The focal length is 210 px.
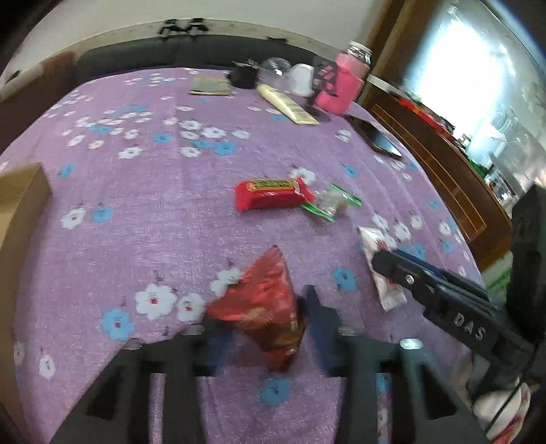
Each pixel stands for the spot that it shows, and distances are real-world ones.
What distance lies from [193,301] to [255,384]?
6.2 cm

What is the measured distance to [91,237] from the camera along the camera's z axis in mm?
117

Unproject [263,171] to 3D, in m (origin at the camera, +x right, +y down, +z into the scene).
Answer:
(-0.007, -0.064, 0.207)

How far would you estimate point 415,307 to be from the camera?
15.7 centimetres

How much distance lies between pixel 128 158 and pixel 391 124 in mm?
1223

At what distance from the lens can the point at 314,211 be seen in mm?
182

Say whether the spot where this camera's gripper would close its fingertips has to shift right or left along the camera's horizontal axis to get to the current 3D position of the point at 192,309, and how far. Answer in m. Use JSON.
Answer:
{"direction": "left", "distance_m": 0.047}

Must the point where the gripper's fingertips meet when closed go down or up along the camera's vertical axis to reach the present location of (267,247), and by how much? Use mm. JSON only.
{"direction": "up", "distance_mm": 26}

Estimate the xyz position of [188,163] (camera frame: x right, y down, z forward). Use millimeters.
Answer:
(-79, -70, 187)

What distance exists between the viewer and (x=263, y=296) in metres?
0.09

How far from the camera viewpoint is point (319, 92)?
333mm

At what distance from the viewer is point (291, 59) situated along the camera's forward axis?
1.04 metres

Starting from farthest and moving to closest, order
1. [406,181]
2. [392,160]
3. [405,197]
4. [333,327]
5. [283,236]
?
[392,160]
[406,181]
[405,197]
[283,236]
[333,327]

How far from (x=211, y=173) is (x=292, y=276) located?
11.9 cm

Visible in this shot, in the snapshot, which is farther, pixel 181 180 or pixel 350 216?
pixel 350 216

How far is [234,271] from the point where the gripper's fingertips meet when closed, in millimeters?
27

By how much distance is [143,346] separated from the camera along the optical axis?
6.3 cm

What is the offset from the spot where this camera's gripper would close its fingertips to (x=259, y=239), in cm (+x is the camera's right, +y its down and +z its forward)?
(-0.7, -3.2, 2.8)

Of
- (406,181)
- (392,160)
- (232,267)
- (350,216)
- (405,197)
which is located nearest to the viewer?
(232,267)

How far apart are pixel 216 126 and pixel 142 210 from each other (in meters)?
0.16

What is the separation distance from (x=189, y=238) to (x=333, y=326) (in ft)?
0.36

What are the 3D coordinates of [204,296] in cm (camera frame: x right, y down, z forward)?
(-4.1, 3.8, 12.2)

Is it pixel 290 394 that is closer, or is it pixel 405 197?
pixel 290 394

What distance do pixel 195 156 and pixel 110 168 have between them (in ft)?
0.30

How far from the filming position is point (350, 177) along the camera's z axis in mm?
247

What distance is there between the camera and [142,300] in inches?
4.28
